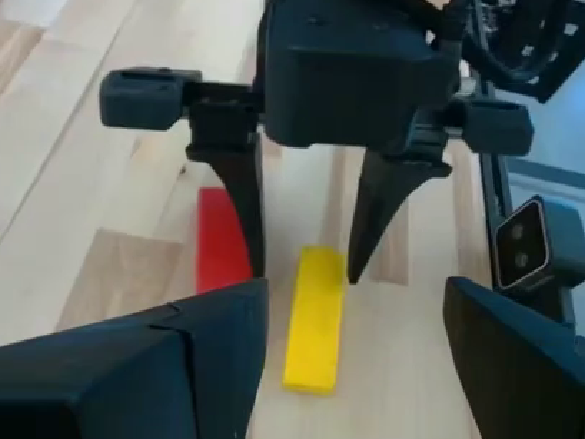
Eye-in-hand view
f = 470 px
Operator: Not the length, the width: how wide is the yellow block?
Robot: 2.4 cm
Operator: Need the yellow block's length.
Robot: 7.7 cm
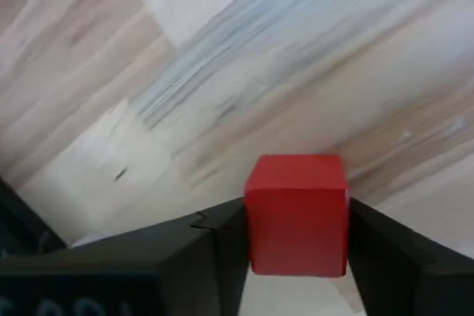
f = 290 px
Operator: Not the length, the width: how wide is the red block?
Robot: 2.9 cm
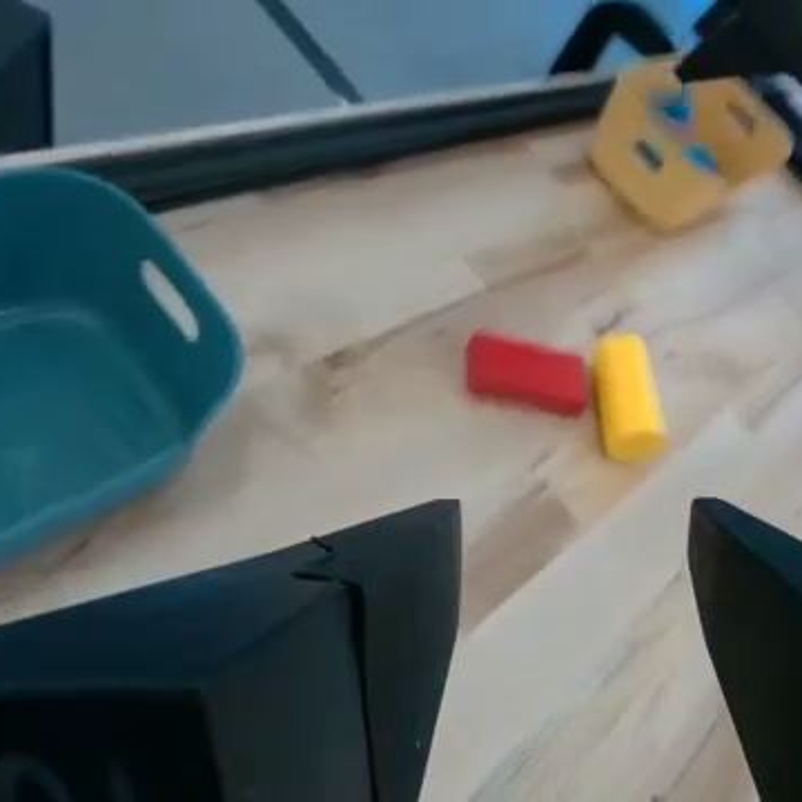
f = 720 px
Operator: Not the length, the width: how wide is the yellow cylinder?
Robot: 2.9 cm
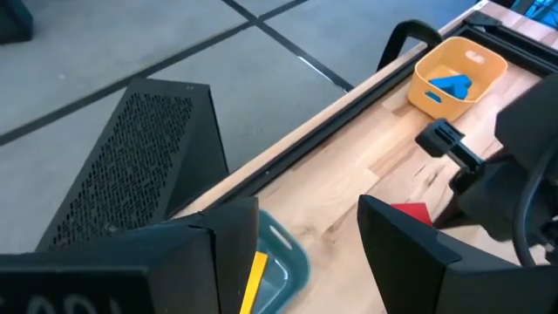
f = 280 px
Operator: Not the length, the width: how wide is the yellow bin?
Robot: 11.6 cm
